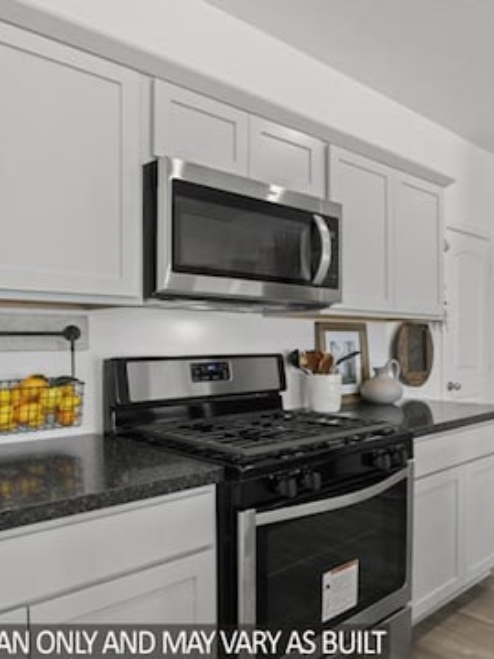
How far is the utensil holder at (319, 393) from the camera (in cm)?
259.4
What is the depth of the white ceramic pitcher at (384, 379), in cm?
293.9
